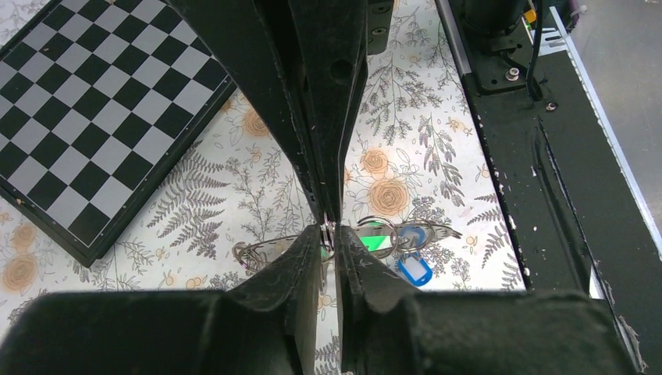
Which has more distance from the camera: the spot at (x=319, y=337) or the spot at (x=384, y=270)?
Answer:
It's the spot at (x=319, y=337).
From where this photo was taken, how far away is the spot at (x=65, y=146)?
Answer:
The depth is 0.386 m.
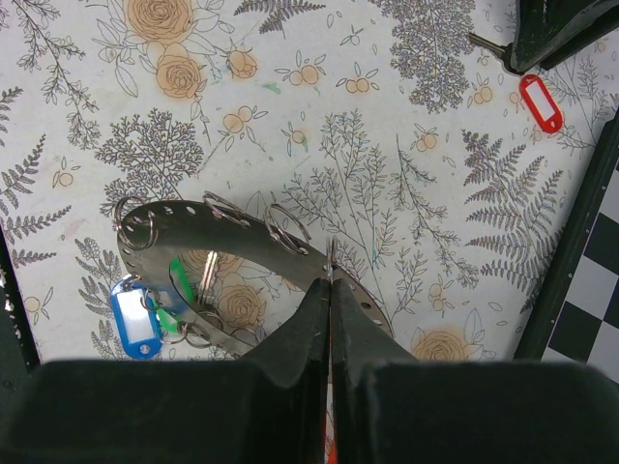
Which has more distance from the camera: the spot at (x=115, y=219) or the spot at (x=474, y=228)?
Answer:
It's the spot at (x=474, y=228).
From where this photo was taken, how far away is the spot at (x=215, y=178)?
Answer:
The depth is 0.265 m.
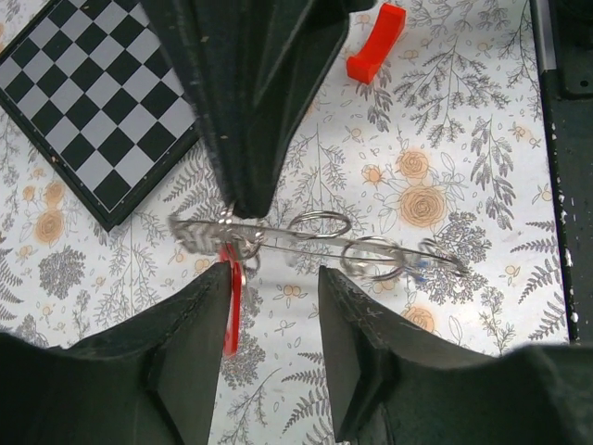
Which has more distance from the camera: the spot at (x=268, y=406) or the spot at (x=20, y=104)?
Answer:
It's the spot at (x=20, y=104).
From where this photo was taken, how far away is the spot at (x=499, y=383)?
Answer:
The depth is 0.035 m.
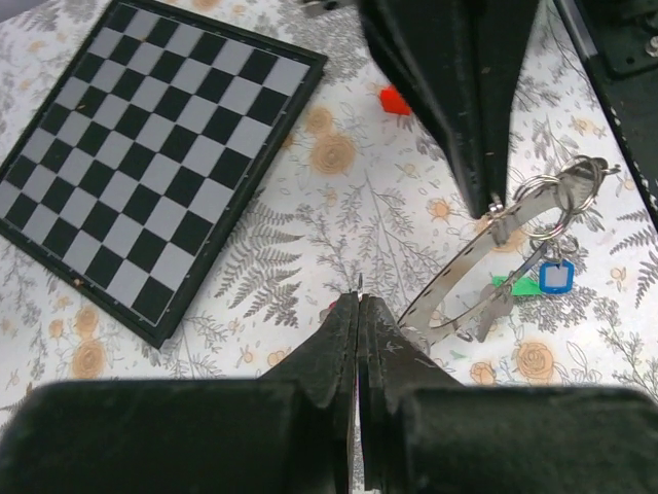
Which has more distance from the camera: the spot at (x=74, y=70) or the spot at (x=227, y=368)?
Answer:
It's the spot at (x=74, y=70).
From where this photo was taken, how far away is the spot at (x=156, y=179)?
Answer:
The depth is 0.461 m.
